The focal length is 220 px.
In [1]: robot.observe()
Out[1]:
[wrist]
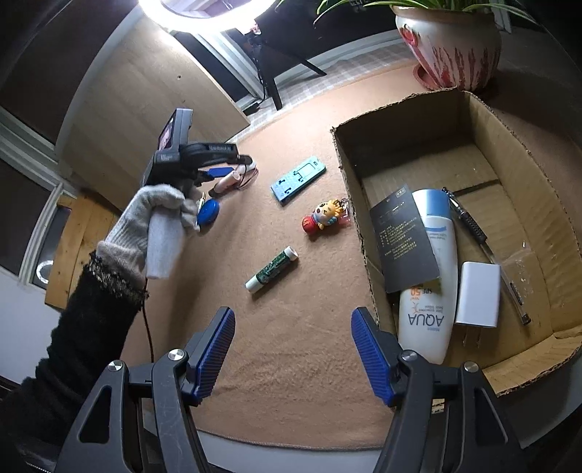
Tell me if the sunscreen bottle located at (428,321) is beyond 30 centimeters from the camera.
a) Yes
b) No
b
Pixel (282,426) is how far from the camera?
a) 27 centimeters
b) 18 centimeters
b
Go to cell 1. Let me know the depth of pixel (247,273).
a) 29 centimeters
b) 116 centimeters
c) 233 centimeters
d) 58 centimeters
a
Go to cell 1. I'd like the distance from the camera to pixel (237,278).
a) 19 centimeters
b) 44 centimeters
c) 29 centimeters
c
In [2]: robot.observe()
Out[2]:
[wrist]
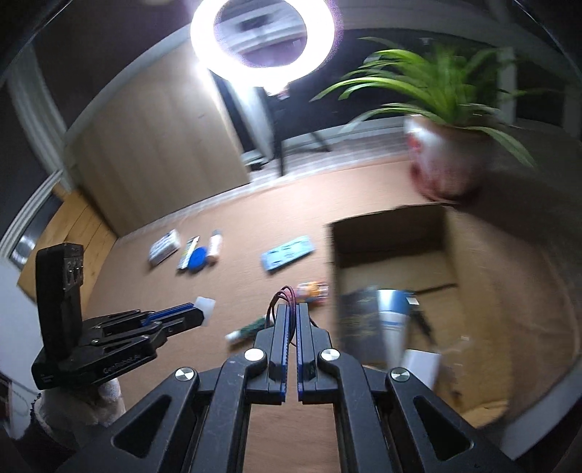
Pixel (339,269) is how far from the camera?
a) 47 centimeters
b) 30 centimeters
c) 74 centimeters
b
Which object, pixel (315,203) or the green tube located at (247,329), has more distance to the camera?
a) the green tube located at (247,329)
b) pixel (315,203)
b
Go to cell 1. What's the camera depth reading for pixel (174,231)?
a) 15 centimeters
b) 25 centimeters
b
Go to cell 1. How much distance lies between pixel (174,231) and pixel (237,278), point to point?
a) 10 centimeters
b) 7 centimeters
a
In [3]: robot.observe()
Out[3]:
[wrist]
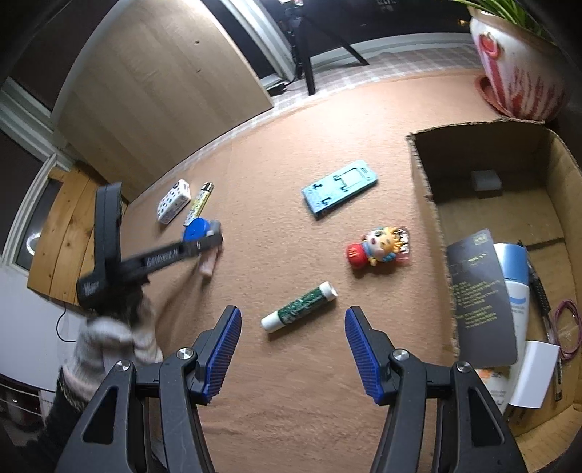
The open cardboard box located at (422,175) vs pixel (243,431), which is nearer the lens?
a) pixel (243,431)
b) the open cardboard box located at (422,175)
b
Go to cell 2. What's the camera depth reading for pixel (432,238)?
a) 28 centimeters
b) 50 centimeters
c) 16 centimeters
a
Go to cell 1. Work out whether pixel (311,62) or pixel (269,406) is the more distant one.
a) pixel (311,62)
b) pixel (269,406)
a
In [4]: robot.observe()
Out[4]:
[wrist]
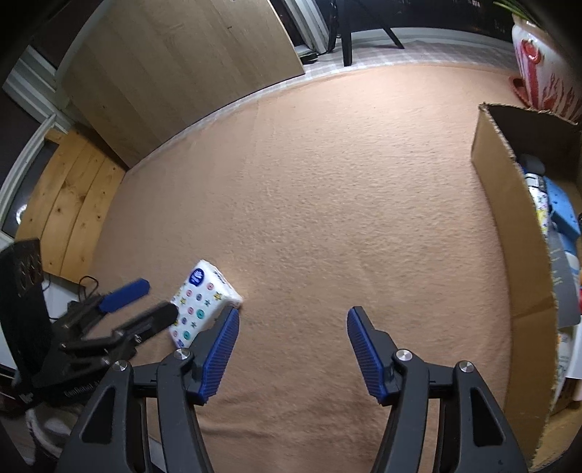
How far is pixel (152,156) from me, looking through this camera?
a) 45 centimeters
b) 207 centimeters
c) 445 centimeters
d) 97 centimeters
a
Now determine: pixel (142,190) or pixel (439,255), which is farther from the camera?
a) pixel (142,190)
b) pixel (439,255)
a
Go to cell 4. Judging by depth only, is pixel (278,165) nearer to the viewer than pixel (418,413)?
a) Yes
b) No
b
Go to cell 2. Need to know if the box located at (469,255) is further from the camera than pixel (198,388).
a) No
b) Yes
b
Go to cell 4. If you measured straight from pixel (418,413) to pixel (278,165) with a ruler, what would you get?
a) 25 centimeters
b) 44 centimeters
a
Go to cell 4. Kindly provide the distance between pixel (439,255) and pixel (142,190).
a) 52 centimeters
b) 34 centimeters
a
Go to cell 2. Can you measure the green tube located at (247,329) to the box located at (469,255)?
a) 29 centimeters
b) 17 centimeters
a
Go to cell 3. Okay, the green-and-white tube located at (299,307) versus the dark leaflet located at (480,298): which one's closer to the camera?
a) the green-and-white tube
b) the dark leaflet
b
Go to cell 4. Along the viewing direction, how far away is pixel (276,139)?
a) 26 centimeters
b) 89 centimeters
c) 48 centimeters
a
